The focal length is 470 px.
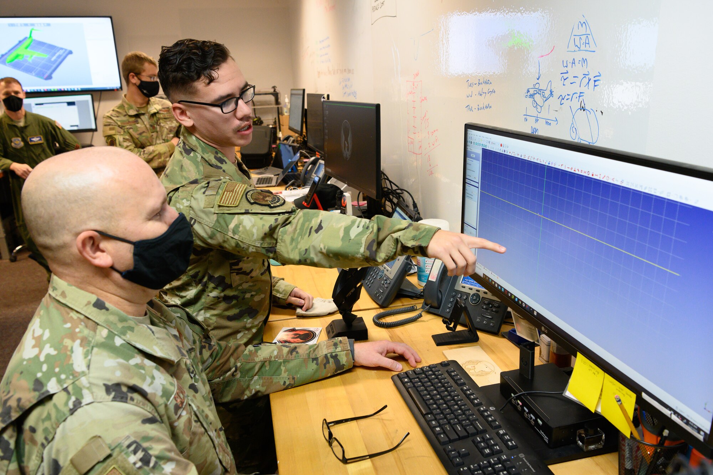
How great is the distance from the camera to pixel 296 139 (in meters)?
4.55

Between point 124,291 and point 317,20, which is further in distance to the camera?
point 317,20

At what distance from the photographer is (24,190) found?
2.51 feet

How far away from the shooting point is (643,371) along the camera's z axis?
699 mm

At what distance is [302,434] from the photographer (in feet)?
3.19

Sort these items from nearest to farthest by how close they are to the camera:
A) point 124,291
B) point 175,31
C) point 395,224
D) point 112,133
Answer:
point 124,291 → point 395,224 → point 112,133 → point 175,31

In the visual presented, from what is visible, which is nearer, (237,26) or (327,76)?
(327,76)

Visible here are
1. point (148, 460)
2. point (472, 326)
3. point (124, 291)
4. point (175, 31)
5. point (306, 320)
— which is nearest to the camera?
point (148, 460)

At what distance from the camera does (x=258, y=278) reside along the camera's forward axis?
4.49ft

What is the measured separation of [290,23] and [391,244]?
577 centimetres

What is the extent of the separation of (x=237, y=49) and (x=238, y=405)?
18.4 ft

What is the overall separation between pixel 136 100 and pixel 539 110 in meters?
3.30

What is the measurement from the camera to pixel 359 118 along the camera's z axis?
2.00m

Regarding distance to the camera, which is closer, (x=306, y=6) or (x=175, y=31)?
(x=306, y=6)

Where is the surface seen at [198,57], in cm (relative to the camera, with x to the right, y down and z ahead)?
(-44, -50, 131)

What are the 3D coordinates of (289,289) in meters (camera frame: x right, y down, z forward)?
(-0.22, 0.17, 1.59)

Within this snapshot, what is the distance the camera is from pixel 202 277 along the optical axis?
1294mm

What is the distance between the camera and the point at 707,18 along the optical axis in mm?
795

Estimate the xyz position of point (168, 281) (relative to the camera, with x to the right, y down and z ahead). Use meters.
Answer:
(-0.35, 0.08, 0.88)

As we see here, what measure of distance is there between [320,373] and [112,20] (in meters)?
5.85

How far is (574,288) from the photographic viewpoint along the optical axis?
2.73 ft

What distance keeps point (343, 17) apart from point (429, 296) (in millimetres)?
2446

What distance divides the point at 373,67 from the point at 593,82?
1.79 metres
